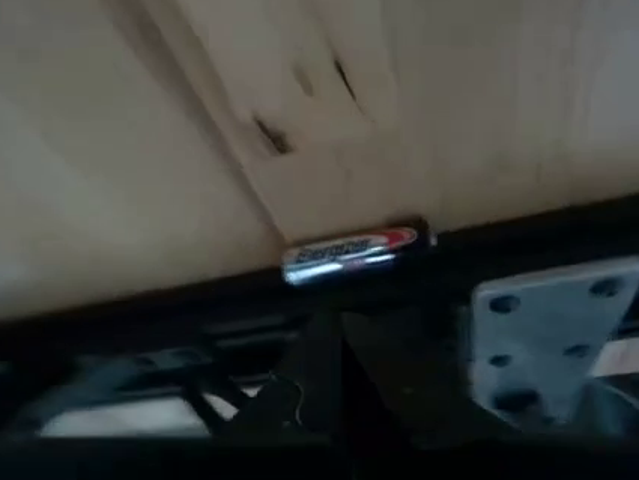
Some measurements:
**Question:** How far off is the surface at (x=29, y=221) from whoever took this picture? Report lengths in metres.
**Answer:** The camera is 0.153 metres from the surface at (x=29, y=221).

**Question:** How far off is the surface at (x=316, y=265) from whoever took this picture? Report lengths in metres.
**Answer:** The camera is 0.162 metres from the surface at (x=316, y=265).

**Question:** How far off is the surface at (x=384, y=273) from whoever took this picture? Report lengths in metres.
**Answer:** The camera is 0.164 metres from the surface at (x=384, y=273).

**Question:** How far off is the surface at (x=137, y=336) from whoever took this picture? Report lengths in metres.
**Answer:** The camera is 0.187 metres from the surface at (x=137, y=336).

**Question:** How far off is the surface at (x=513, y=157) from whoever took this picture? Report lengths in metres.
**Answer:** The camera is 0.143 metres from the surface at (x=513, y=157).

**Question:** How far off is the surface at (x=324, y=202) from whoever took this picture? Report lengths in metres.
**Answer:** The camera is 0.154 metres from the surface at (x=324, y=202).

